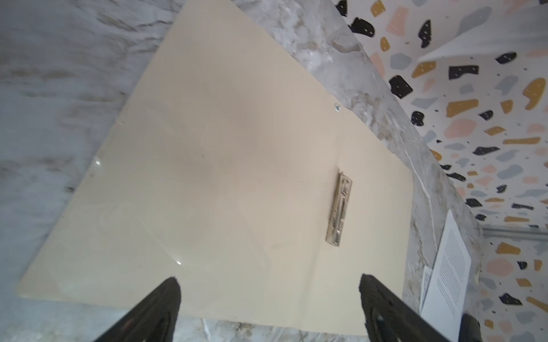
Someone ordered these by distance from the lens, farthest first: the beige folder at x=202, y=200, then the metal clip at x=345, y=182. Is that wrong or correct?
wrong
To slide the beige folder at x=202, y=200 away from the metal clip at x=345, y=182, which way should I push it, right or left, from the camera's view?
left
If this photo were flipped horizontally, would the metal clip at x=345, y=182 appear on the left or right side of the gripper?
left
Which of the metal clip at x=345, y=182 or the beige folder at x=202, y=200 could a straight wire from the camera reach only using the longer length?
the metal clip
